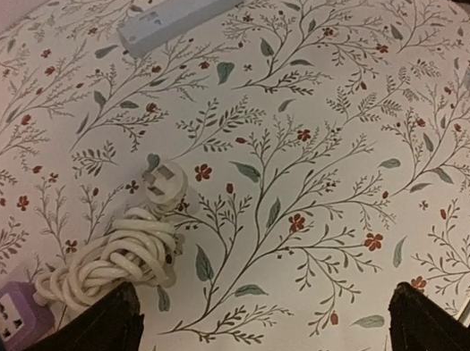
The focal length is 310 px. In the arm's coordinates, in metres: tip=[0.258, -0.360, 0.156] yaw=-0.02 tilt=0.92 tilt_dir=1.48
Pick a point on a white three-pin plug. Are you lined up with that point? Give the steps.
White three-pin plug: at (164, 186)
Going straight down, the gripper lands at: (249, 299)
Offset right in the picture ≈ -0.068 m
Offset up in the picture ≈ 0.081 m
Picture right, in the arm's axes = (cos(yaw), sin(yaw)) = (cos(-0.02), sin(-0.02)) = (1.000, -0.020)
Picture up, in the arm's axes = (-sin(yaw), cos(yaw)) = (0.020, 1.000)
Move = offset right * picture right + offset up * picture up = -0.068 * (1.000, -0.020) + 0.081 * (0.020, 1.000) = (-0.066, 0.082) m
Target = tip + move = (0.258, -0.360) + (-0.066, 0.082) = (0.192, -0.278) m
Length of the move = sqrt((-0.066)^2 + 0.082^2) = 0.105 m
Lined up (within 0.02 m)? 0.105 >= 0.02, so no
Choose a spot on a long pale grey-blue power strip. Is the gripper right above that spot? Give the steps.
Long pale grey-blue power strip: at (182, 20)
Going straight down, the gripper lands at: (249, 299)
Offset right in the picture ≈ -0.089 m
Offset up in the picture ≈ 0.296 m
Picture right, in the arm's axes = (cos(yaw), sin(yaw)) = (cos(-0.02), sin(-0.02)) = (1.000, -0.020)
Picture up, in the arm's axes = (-sin(yaw), cos(yaw)) = (0.020, 1.000)
Move = offset right * picture right + offset up * picture up = -0.089 * (1.000, -0.020) + 0.296 * (0.020, 1.000) = (-0.083, 0.298) m
Target = tip + move = (0.258, -0.360) + (-0.083, 0.298) = (0.175, -0.062) m
Length of the move = sqrt((-0.083)^2 + 0.298^2) = 0.309 m
Lined up (within 0.02 m)? 0.309 >= 0.02, so no
